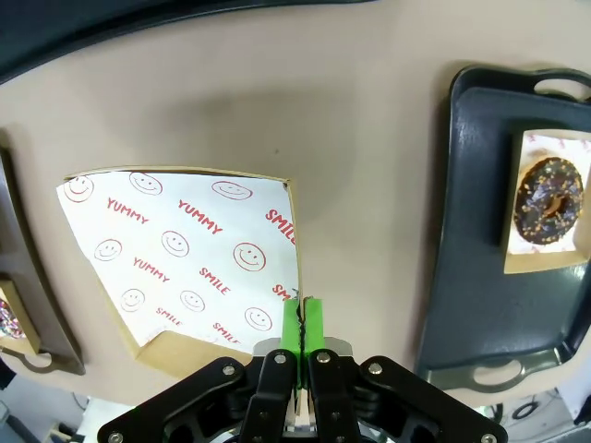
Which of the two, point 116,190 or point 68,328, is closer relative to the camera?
point 116,190

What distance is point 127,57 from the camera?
10.27 inches

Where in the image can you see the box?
(180, 264)

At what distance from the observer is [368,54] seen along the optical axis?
25.5 centimetres

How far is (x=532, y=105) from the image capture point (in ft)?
0.83

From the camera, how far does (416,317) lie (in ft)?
1.20

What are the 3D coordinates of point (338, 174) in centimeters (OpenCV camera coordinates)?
(3.8, -5.0, 30.1)

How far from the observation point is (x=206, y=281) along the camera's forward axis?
166mm

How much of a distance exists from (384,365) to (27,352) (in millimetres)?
589

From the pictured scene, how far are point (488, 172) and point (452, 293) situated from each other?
0.14m

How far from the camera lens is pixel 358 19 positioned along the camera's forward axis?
24.2 cm

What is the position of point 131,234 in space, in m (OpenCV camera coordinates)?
(-0.085, 0.003, 0.159)

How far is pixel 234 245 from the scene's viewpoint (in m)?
0.15

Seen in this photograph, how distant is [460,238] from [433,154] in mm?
94

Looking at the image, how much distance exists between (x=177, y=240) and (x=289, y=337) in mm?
74

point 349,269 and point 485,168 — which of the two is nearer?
point 485,168

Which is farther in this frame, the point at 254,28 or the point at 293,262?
the point at 254,28

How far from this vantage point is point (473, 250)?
1.053 feet
